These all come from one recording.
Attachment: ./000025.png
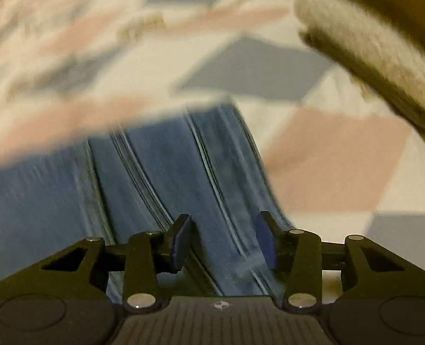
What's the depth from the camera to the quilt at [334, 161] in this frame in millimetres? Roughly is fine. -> 218 millimeters or so.
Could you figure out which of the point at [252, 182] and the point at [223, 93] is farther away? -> The point at [223, 93] is further away.
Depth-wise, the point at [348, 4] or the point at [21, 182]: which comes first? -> The point at [21, 182] is closer.
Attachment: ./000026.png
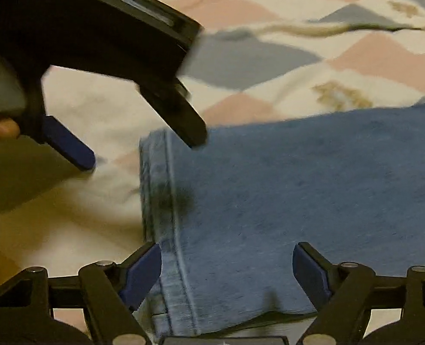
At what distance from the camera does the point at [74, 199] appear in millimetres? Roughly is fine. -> It's 246 millimeters away.
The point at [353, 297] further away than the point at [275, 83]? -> No
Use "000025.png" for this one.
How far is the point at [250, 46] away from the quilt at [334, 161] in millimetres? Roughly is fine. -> approx 189 millimeters
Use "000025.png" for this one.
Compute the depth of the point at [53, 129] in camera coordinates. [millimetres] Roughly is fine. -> Its depth is about 258 millimeters.
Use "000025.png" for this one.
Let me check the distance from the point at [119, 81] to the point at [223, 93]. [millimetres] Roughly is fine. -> They're about 134 millimeters apart.
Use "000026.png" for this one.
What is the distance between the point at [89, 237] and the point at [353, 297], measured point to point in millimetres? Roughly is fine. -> I'd say 207 millimeters.
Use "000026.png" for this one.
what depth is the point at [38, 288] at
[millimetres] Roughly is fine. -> Looks like 73 millimeters.
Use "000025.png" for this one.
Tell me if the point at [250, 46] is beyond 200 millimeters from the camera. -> Yes
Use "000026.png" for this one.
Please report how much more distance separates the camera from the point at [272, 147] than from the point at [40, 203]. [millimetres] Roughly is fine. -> Just about 37 millimeters.
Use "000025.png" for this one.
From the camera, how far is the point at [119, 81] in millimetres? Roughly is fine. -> Roughly 304 millimeters from the viewpoint.
